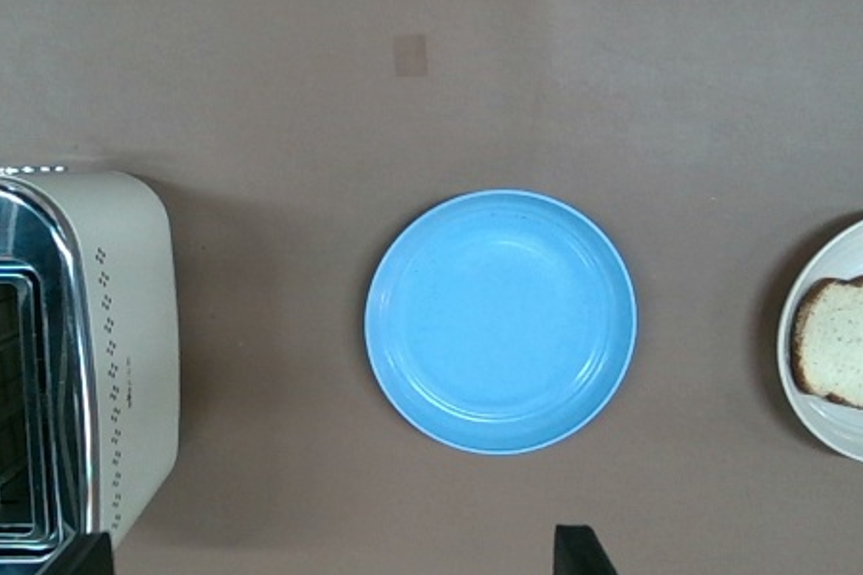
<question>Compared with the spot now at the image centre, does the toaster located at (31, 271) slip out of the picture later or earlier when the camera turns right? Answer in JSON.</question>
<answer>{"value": "earlier"}</answer>
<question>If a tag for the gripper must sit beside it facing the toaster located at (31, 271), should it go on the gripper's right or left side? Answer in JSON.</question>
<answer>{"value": "left"}</answer>
